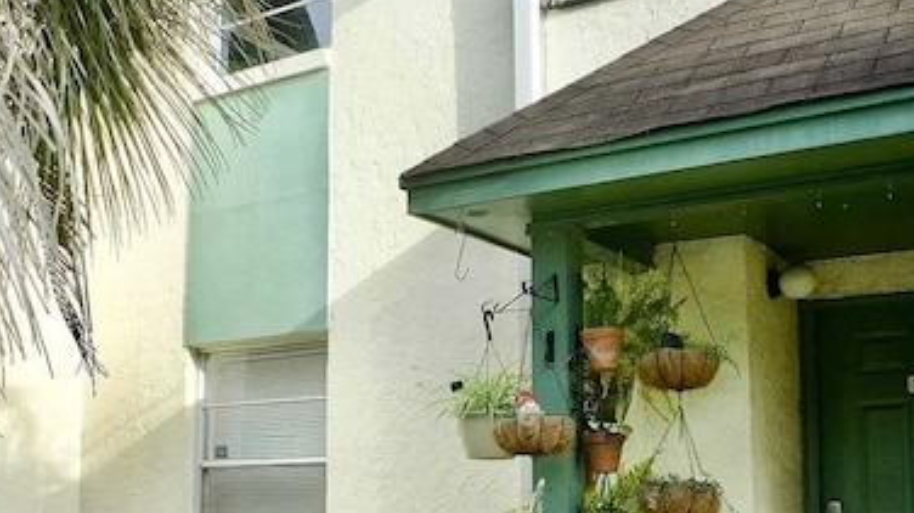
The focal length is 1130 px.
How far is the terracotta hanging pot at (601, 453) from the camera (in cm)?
484.8
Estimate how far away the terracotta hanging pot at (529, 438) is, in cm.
467.6
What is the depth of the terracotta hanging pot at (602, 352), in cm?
482.0
